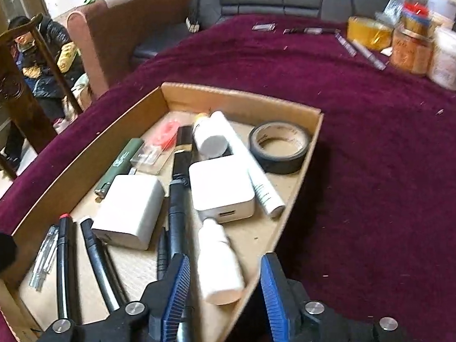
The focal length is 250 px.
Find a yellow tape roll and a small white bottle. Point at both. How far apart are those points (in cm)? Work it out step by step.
Yellow tape roll: pixel (368, 32), depth ≈ 38.4 cm
Small white bottle: pixel (217, 259), depth ≈ 15.4 cm
Difference in the image plane ≈ 49.0 cm
Depth difference = 38.4 - 15.4 = 23.0 cm
Distance = √(difference in the image plane² + depth difference²) = √(49.0² + 23.0²) = 54.1 cm
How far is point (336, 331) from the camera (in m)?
0.064
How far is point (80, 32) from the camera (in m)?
0.916
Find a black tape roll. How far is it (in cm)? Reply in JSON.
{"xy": [279, 145], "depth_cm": 23.7}
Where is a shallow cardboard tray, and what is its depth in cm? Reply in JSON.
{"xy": [260, 237], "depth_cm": 18.6}
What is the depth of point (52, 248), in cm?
19.5
